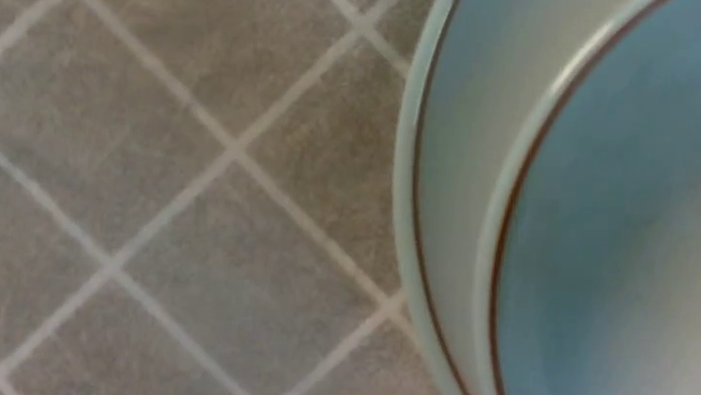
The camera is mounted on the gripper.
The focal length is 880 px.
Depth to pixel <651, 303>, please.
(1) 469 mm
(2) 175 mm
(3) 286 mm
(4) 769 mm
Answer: (2)
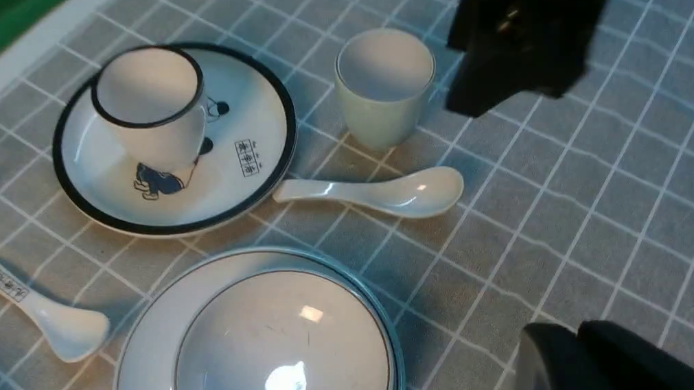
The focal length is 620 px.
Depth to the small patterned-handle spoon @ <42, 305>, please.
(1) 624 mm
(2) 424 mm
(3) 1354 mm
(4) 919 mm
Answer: (2)
